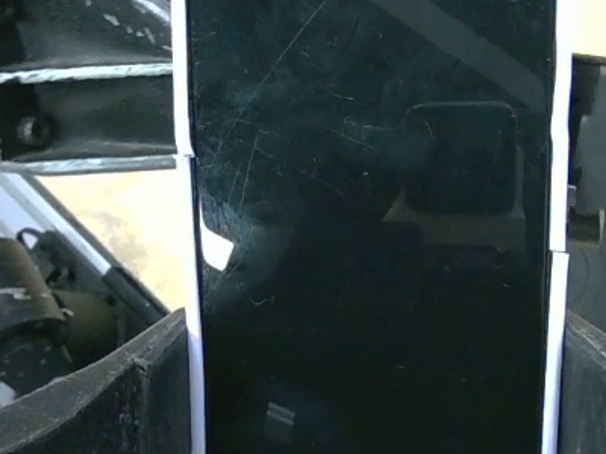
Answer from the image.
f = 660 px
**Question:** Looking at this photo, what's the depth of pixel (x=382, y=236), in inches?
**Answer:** 4.8 in.

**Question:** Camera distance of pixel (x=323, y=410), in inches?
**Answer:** 5.1 in.

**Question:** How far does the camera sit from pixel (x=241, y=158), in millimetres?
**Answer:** 125 mm.

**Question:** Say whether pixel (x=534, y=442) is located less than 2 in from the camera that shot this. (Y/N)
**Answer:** N.

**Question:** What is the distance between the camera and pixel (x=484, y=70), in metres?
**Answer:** 0.115 m.

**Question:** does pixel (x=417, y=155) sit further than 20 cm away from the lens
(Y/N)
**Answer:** N.

